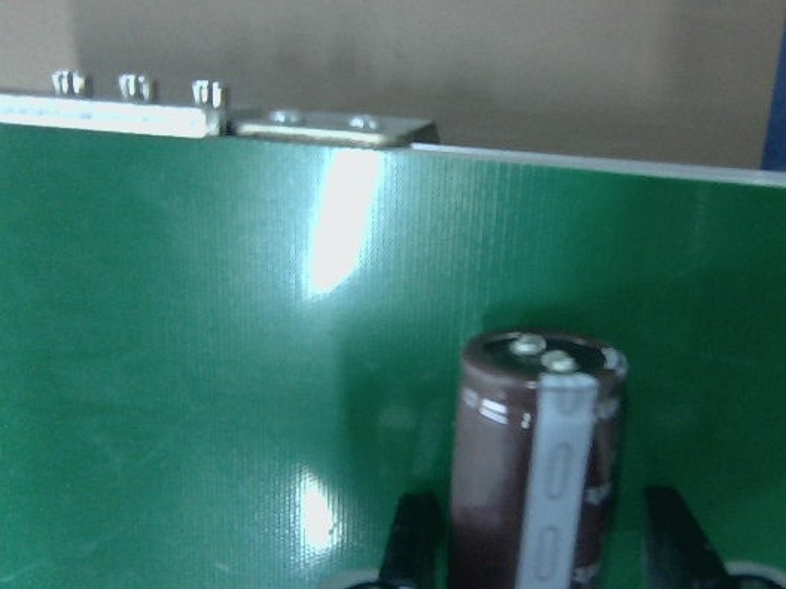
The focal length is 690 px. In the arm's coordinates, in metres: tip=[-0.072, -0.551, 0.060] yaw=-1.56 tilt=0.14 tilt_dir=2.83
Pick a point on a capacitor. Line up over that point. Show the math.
Capacitor: at (541, 393)
Spot straight below the gripper: (533, 532)
Error right in the image ~ 0.000 m
Error up in the image ~ 0.049 m
Image right, in the arm's axes = (cos(yaw), sin(yaw)) = (cos(-1.56), sin(-1.56)) = (0.011, -1.000)
Image up, in the arm's axes = (-sin(yaw), cos(yaw)) = (1.000, 0.011)
Move = error right * image right + error up * image up = 0.000 * (0.011, -1.000) + 0.049 * (1.000, 0.011) = (0.049, 0.001) m
New position = tip + move = (-0.072, -0.551) + (0.049, 0.001) = (-0.023, -0.550) m
Distance to move = sqrt(0.049**2 + 0.001**2) = 0.049 m
Lined up before the move (within 0.02 m)? 0.049 >= 0.02, so no
